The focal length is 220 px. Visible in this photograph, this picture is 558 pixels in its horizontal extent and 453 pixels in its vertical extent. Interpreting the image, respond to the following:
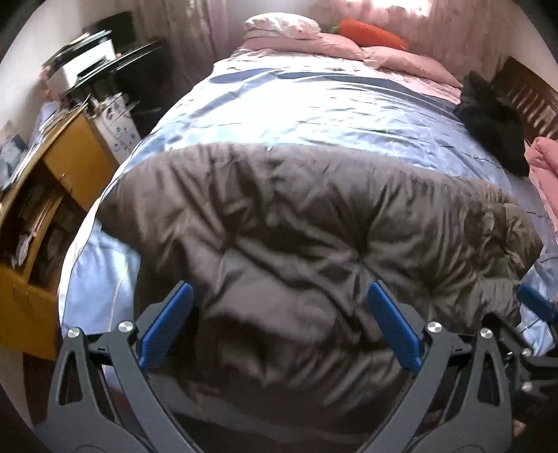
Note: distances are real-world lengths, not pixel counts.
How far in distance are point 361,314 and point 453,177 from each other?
0.22m

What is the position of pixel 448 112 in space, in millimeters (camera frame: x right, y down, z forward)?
(653, -422, 556)

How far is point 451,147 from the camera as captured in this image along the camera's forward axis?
0.42 meters

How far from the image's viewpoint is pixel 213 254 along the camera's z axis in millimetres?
147

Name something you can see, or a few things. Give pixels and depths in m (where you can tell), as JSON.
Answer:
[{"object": "light blue cover", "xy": [314, 105], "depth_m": 0.491}, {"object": "yellow wooden cabinet", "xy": [52, 195]}]

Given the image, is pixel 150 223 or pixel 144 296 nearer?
pixel 150 223

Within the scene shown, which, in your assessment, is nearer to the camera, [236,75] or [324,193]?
[324,193]

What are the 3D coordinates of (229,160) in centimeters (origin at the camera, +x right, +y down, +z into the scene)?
(-4.6, -5.6, 18.8)

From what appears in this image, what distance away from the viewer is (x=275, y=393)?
0.324 ft

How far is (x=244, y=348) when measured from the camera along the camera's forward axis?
0.11m

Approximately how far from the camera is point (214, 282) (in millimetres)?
129

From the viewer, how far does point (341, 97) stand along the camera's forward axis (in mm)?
525

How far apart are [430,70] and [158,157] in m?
1.41

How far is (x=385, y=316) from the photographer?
0.09 m

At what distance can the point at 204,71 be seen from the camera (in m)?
1.21

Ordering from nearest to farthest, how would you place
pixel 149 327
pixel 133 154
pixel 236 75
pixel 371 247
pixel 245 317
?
pixel 149 327, pixel 245 317, pixel 371 247, pixel 133 154, pixel 236 75

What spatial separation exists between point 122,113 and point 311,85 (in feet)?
3.94
